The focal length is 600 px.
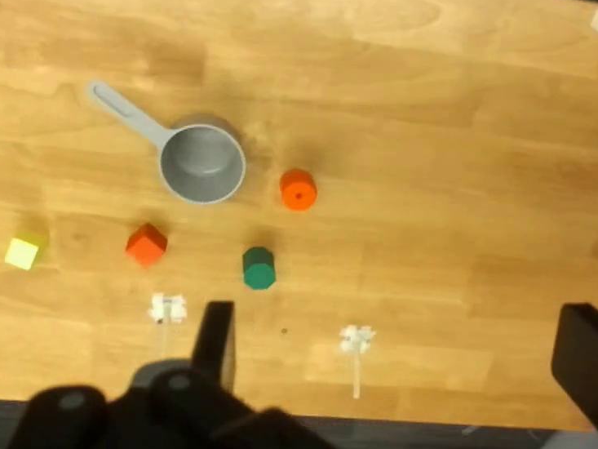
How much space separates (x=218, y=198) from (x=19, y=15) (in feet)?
0.829

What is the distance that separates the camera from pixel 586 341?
0.476 ft

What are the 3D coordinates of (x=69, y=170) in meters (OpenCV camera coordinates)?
(-0.248, -0.058, 0.644)

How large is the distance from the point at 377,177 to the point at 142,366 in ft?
1.283

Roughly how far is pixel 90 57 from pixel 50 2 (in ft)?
0.192

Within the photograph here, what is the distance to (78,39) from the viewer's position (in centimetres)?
58.3

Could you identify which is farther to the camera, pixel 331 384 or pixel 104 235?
pixel 331 384

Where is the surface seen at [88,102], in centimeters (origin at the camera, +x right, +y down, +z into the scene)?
(-21.5, -12.4, 61.3)

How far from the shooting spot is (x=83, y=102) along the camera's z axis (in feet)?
2.008

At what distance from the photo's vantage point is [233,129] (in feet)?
2.114

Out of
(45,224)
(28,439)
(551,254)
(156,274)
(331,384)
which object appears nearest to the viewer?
(28,439)

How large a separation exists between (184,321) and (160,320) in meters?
0.031

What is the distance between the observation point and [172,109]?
626 millimetres

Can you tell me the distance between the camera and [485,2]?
0.608 meters

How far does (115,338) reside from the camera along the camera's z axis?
75.7cm

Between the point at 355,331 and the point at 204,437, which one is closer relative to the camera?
the point at 204,437

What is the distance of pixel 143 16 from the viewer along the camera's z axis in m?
0.580

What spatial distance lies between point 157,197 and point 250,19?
0.218 metres

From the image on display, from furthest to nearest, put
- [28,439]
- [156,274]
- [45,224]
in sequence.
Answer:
[156,274]
[45,224]
[28,439]

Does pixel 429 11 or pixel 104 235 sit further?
pixel 104 235

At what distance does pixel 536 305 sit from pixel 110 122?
0.584m

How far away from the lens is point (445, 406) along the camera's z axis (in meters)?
0.878

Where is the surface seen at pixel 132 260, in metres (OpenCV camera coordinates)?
(-0.198, 0.042, 0.705)
